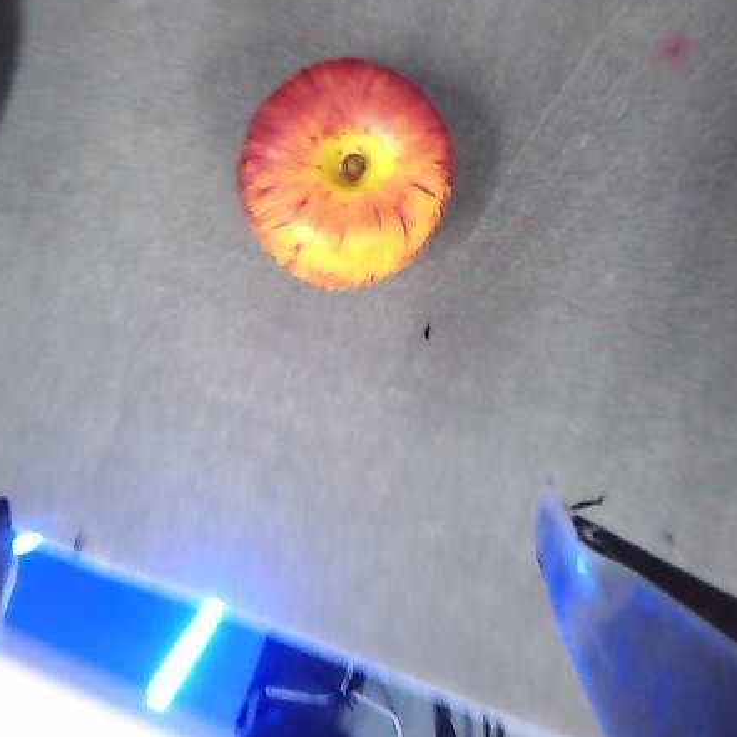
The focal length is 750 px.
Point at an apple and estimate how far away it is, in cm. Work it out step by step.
Pixel: (346, 156)
Edges: (282, 265), (407, 79)
Apparent size = √((407 − 282)² + (265 − 79)²) = 224 px
True size ≈ 6.7 cm
Distance = focal length × true size ÷ apparent size = 750 × 6.7 ÷ 224 = 22.4 cm
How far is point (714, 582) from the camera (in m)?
0.272
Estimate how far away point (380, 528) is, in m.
0.290
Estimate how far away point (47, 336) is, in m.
0.309
